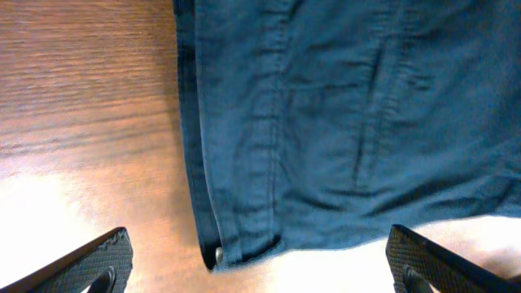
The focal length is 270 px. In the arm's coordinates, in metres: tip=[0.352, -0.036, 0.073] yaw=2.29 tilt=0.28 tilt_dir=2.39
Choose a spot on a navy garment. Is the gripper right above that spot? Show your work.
Navy garment: at (350, 97)
Where the gripper would land: (227, 157)
Error right in the image ≈ 0.079 m
Error up in the image ≈ 0.031 m
Image right, in the arm's axes = (cos(yaw), sin(yaw)) = (cos(2.29), sin(2.29)) = (-0.659, 0.752)
Image up, in the arm's axes = (-sin(yaw), cos(yaw)) = (-0.752, -0.659)
Move = error right * image right + error up * image up = 0.079 * (-0.659, 0.752) + 0.031 * (-0.752, -0.659) = (-0.075, 0.039) m
New position = tip + move = (0.352, -0.036) + (-0.075, 0.039) = (0.277, 0.003) m
Length of the move = sqrt((-0.075)^2 + 0.039^2) = 0.085 m
Lined up (within 0.02 m)? 0.085 >= 0.02, so no
